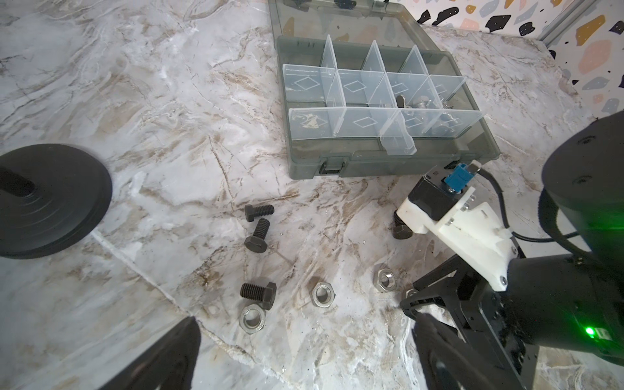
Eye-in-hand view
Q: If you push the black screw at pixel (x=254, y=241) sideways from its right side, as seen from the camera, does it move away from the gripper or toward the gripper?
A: Away from the gripper.
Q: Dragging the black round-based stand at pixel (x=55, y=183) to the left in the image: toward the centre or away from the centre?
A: Away from the centre.
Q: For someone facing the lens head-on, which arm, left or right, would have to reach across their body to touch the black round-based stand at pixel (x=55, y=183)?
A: Left.
